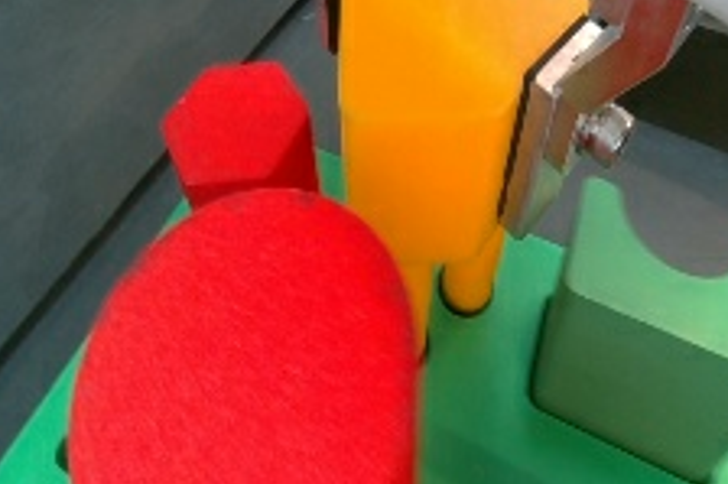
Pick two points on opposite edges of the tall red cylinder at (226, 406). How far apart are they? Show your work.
Actual size ≈ 4.6 cm
Opposite edges: (73, 406), (414, 406)
Size in pixels = 414 - 73 = 341 px
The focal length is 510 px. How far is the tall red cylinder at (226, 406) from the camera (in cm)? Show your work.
Distance from the camera = focal length · actual size / size in pixels = 510 · 4.6 / 341 = 6.9 cm
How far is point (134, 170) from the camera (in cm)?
28.8
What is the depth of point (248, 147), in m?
0.167
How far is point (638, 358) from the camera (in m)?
0.142
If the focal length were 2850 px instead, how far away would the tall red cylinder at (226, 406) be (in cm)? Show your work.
Distance from the camera = focal length · actual size / size in pixels = 2850 · 4.6 / 341 = 38.4 cm
